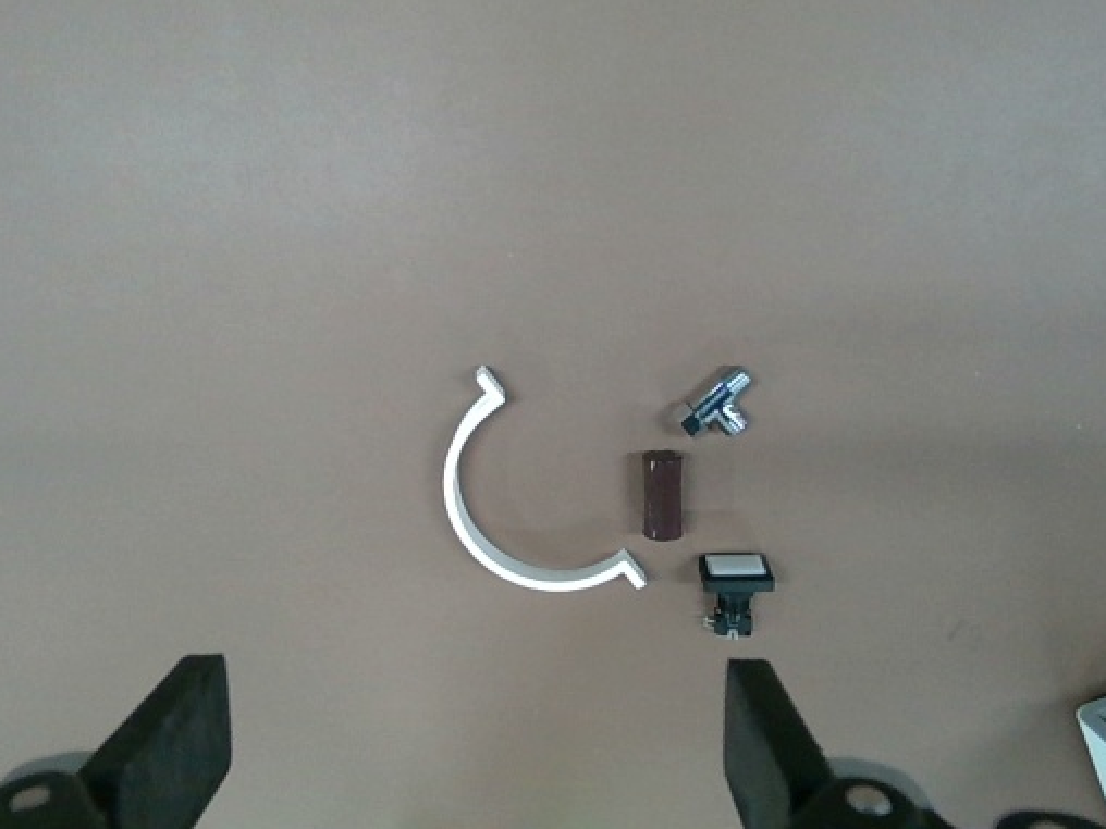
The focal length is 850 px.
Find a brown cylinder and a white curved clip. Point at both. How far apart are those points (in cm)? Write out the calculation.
Brown cylinder: at (660, 464), depth: about 60.1 cm
White curved clip: at (510, 568), depth: about 62.9 cm
Offset in the image plane: about 13.4 cm
Depth offset = 62.9 - 60.1 = 2.8 cm
Total distance = sqrt(offset in the image plane^2 + depth offset^2) = sqrt(13.4^2 + 2.8^2) = 13.7 cm
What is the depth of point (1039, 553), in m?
0.624
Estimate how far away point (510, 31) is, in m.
0.569
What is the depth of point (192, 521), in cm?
65.3
